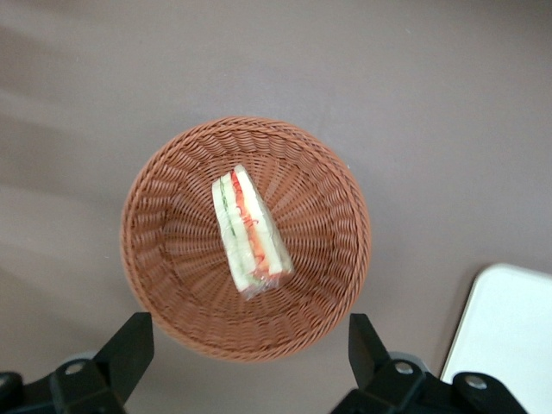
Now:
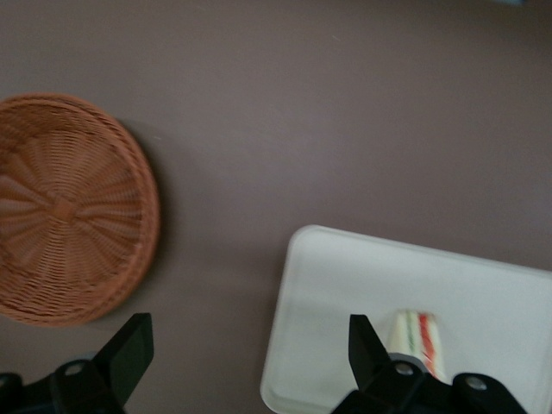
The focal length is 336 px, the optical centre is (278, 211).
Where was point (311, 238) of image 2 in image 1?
[494, 278]
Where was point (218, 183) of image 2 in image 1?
[407, 218]
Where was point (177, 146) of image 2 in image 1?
[369, 177]
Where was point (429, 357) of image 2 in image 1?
out of view
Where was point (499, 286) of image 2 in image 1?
out of view
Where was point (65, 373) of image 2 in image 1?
on the gripper
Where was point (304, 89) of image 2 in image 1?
[506, 128]
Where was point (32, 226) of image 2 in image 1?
[208, 252]
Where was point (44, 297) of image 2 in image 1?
[223, 328]
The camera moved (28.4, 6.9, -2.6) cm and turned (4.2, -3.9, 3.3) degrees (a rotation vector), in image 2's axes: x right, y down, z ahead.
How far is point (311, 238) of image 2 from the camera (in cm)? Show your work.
Same point in image 1: (494, 278)
Lens distortion: small
Without the rotation = (494, 278) rotated by (-4.2, 3.9, -3.3) degrees = (536, 294)
Disparity in x = 536 - 311 = 225 px
Pixels from centre = 536 - 278 = 258 px
Depth = (focal length × move right - pixels from centre × move ahead) / disparity = (336 × 28.4 - 258 × (-2.6)) / 225 = (9542.4 - (-670.8)) / 225 = 10213.2 / 225 = 45.4 cm
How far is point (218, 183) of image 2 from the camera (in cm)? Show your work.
Same point in image 1: (407, 218)
Lens distortion: small
Without the rotation = (407, 218) rotated by (-4.2, 3.9, -3.3) degrees = (435, 235)
Disparity in x = 435 - 218 = 217 px
Pixels from centre = 435 - 278 = 157 px
Depth = (focal length × move right - pixels from centre × move ahead) / disparity = (336 × 28.4 - 157 × (-2.6)) / 217 = (9542.4 - (-408.2)) / 217 = 9950.6 / 217 = 45.9 cm
